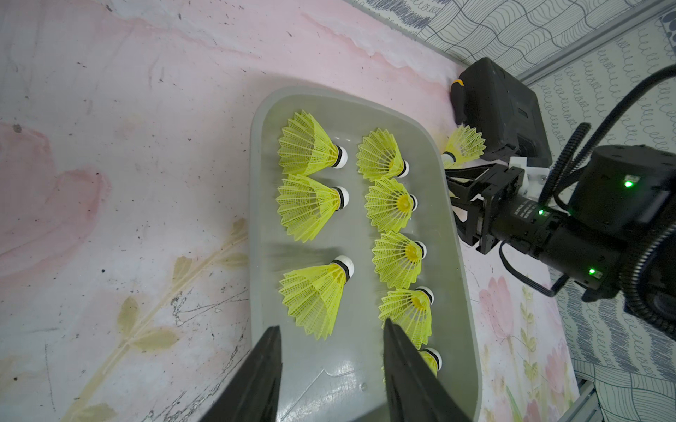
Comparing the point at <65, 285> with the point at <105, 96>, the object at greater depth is the point at <105, 96>.
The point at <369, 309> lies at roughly 29.0 cm from the camera.
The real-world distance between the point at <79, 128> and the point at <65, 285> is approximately 11.3 cm.
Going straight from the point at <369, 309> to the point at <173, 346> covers 19.7 cm.
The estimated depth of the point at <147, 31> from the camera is 22.1 cm.
